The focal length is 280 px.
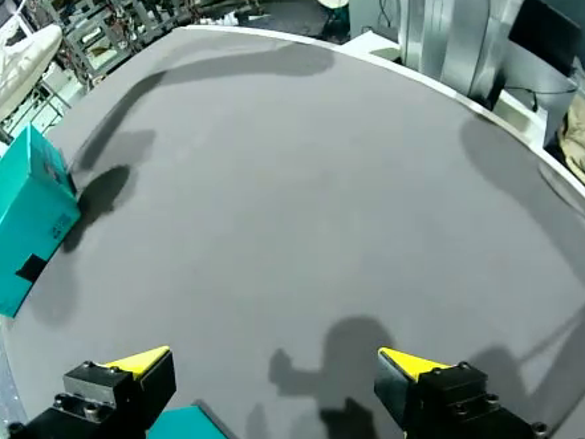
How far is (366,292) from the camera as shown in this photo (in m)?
0.286

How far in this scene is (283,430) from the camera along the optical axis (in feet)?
0.740

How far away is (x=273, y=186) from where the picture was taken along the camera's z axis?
0.373m

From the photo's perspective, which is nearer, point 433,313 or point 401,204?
point 433,313

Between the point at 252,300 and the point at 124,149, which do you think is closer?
the point at 252,300

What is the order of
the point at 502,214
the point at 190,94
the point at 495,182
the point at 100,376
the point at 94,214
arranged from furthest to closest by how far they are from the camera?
the point at 190,94 > the point at 94,214 > the point at 495,182 > the point at 502,214 > the point at 100,376

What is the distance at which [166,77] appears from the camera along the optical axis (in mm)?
611

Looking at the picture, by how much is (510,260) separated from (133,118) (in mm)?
741

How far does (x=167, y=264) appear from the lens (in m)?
0.340

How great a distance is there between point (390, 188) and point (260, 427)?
0.320 meters

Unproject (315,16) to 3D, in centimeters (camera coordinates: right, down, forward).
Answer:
(21.4, -191.7, 212.3)

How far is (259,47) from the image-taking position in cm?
60.3

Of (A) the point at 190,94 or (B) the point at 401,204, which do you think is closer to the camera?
(B) the point at 401,204

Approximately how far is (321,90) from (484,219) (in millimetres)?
341

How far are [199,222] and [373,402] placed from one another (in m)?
0.305

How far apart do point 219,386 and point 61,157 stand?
71.6 cm

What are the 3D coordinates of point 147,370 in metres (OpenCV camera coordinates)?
(-0.050, 0.050, 0.076)

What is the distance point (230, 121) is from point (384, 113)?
256 mm

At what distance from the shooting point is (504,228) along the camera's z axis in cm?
29.4

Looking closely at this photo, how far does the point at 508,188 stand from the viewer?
0.321 meters

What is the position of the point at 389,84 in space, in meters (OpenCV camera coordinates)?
(0.178, -0.256, 0.459)

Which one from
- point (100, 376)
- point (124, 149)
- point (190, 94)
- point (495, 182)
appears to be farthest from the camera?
point (190, 94)

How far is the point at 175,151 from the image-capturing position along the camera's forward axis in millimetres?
444
